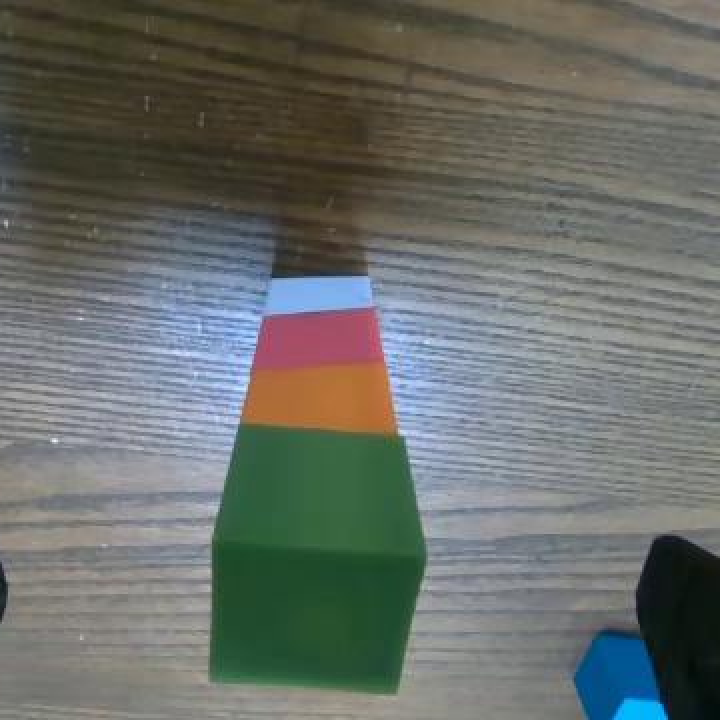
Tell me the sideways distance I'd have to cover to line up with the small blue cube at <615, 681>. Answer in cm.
right: 9.7 cm
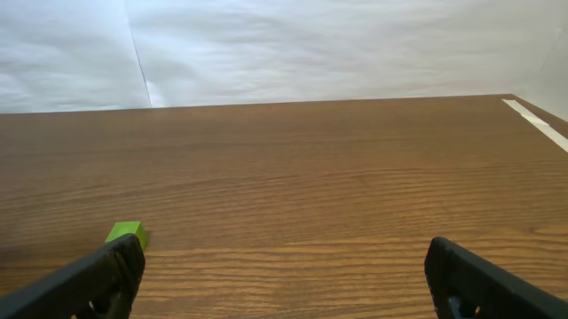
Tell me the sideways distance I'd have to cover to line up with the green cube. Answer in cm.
left: 16.9 cm
